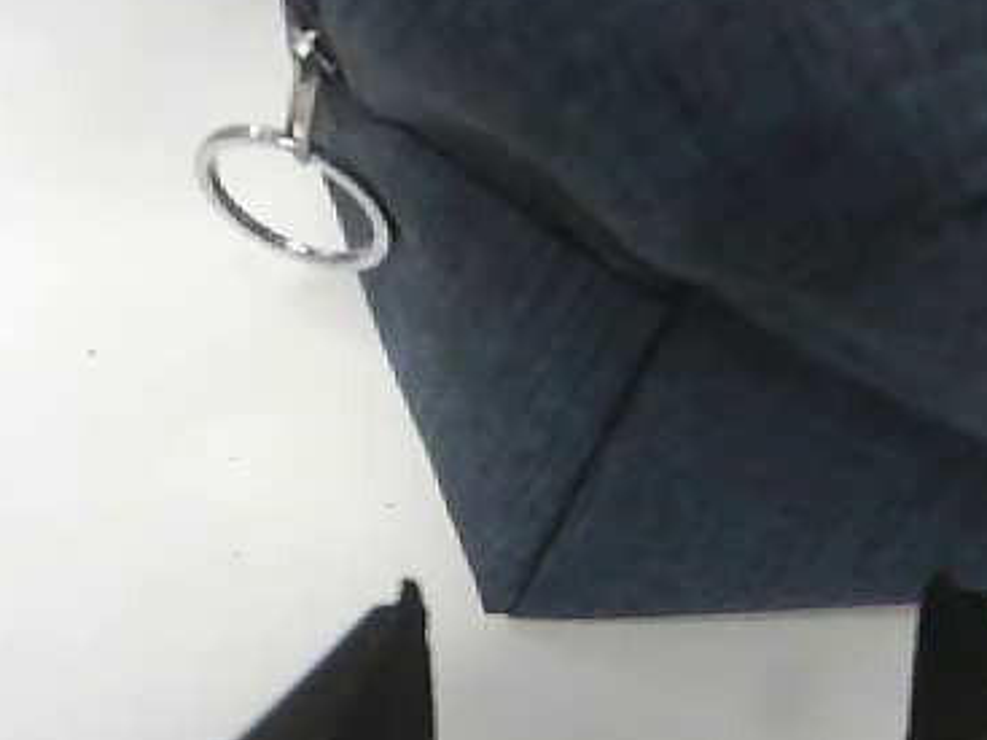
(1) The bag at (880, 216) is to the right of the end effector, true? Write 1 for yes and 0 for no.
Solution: 1
